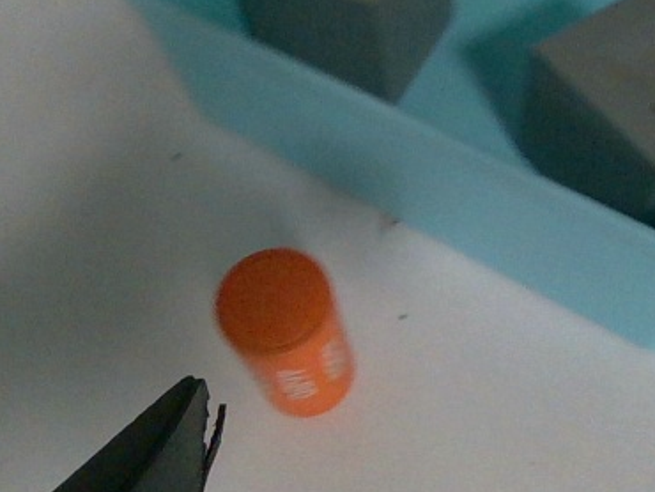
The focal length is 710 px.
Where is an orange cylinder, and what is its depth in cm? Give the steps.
Location: (275, 305)
Endpoints: (245, 362), (334, 301)
Apparent span = sqrt((334 - 245)**2 + (362 - 301)**2) = 108 px
Actual span ~ 4.0 cm
Distance = focal length * actual span / apparent span = 710 * 4.0 / 108 = 26.3 cm
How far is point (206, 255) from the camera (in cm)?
37.7
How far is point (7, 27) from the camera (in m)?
0.49
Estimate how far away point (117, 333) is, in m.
0.35
